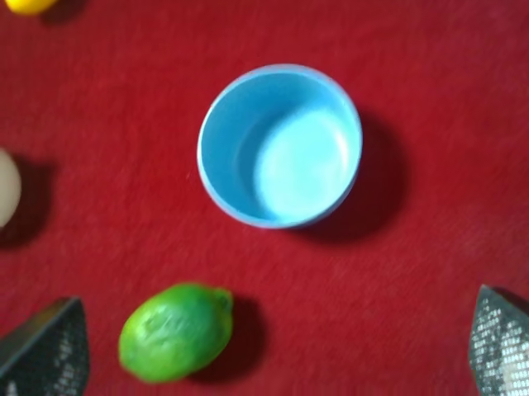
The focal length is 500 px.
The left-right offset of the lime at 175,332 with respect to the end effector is 2.4 inches left.
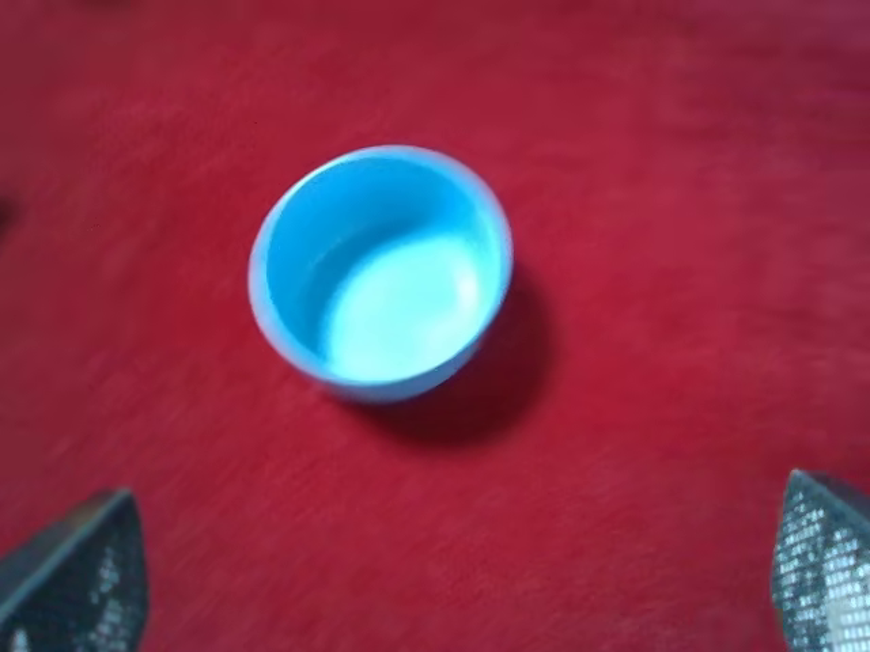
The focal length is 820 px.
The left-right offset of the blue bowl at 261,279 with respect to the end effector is 3.2 inches left.
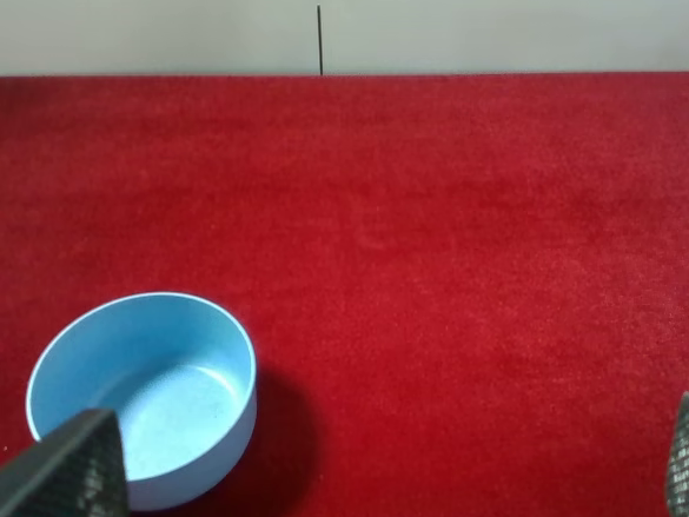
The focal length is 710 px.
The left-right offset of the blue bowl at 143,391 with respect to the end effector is 5.6 inches left.
